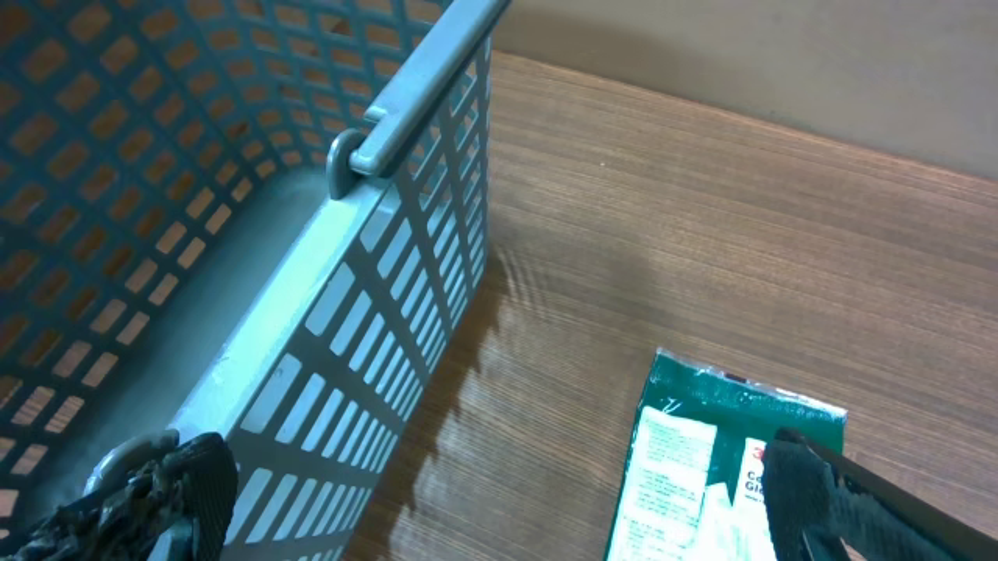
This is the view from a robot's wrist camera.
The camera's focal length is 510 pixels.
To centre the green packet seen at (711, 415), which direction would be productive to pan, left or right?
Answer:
Right
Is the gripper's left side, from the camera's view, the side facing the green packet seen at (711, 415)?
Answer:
No
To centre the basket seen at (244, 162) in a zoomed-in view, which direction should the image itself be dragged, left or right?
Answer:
Right
